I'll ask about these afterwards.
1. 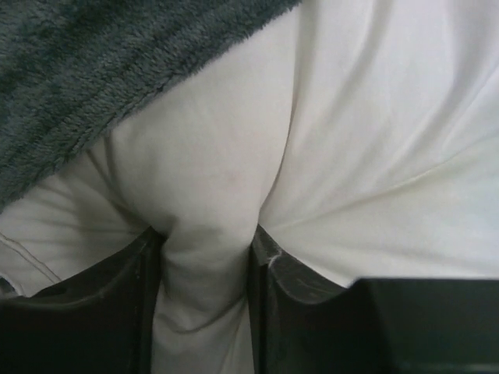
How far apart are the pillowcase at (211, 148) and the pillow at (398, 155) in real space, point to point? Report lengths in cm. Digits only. 10.2
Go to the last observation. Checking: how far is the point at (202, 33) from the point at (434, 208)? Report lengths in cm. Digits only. 15.0
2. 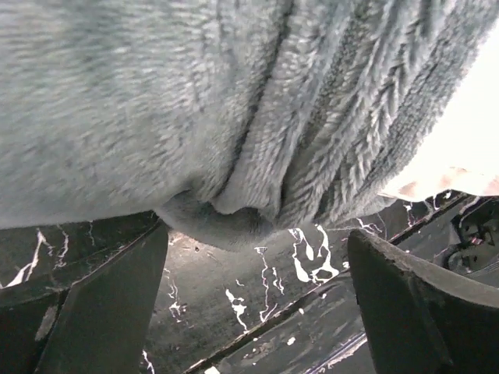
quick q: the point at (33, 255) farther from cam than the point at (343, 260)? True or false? false
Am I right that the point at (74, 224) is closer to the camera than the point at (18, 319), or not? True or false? false
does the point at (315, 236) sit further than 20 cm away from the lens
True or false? true
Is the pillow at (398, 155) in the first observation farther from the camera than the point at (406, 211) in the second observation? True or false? false
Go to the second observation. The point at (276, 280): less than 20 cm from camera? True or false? false
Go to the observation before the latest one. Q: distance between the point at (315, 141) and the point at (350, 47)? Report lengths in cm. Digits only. 4.9
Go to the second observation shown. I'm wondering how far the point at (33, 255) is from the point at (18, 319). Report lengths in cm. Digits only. 19.9
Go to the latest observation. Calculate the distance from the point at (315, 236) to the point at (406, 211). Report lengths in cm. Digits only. 10.8
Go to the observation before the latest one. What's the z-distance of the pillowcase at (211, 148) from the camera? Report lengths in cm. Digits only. 12.9
